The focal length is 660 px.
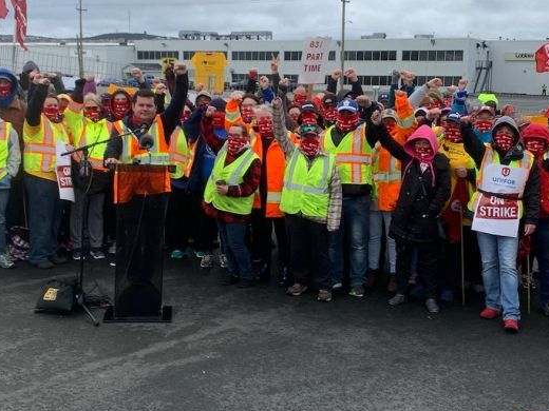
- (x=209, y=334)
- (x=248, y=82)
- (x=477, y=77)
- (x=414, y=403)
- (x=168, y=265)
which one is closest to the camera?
(x=414, y=403)

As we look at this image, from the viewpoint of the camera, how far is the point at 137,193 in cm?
605

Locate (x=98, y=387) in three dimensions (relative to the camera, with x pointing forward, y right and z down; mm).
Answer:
(4780, -1273, 1314)

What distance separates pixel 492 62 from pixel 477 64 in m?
3.69

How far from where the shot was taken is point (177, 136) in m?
7.99

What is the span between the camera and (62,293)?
6.22 meters

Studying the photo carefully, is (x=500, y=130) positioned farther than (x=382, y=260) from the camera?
No

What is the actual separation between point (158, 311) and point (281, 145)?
2.32 meters

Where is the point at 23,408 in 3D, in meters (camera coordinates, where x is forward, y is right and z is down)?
(4.42, -1.68, 1.36)

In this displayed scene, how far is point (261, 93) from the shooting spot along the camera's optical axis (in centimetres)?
1170

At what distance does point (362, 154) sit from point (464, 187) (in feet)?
3.67

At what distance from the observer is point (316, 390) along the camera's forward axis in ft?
16.0

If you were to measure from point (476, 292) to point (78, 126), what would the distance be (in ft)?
16.9

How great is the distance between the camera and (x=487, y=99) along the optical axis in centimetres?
809

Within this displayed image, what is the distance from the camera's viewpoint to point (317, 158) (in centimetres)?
695

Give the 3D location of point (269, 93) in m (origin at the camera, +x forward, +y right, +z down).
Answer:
(11.57, -0.09, -1.99)

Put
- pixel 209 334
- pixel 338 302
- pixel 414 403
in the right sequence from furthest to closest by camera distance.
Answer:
pixel 338 302 → pixel 209 334 → pixel 414 403

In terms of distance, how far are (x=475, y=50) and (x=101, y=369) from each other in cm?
6876

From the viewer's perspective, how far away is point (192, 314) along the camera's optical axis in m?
6.46

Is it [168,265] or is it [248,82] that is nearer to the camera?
[168,265]

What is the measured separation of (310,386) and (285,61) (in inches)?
2708

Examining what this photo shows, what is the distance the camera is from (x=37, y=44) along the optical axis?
69859mm

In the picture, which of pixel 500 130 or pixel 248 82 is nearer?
pixel 500 130
